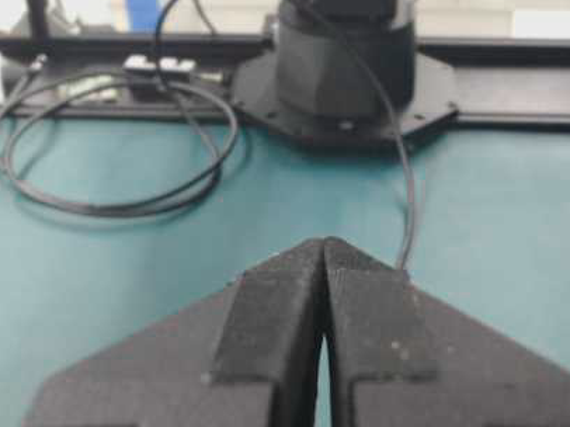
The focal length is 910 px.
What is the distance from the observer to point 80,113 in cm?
81.4

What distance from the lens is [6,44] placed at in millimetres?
880

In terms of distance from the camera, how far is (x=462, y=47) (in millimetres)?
857

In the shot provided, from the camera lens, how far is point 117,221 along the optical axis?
677mm

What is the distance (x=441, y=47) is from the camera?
85.7cm

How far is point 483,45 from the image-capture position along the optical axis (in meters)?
0.857

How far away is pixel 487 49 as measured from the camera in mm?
858
